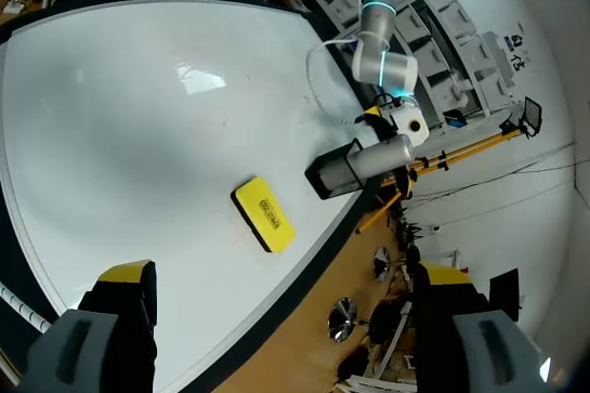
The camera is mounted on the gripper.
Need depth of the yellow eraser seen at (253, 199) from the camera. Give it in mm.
Around 312 mm

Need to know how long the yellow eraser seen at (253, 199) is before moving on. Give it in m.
Around 0.109 m

